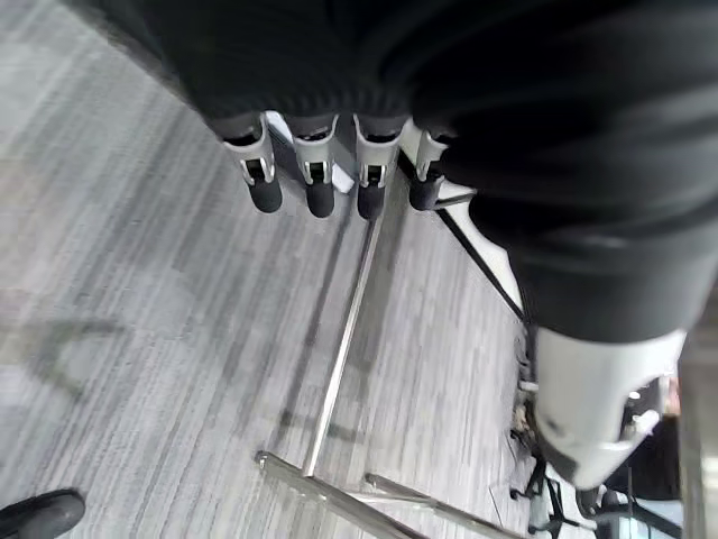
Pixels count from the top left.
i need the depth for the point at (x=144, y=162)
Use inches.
25.5 in, roughly.
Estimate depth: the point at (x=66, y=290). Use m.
Estimated at 0.555 m.
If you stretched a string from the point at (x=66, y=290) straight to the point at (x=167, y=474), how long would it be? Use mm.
About 363 mm.
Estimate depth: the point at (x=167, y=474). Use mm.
Around 651 mm.
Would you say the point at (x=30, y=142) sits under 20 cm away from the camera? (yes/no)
no
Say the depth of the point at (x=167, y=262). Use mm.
671 mm or so.
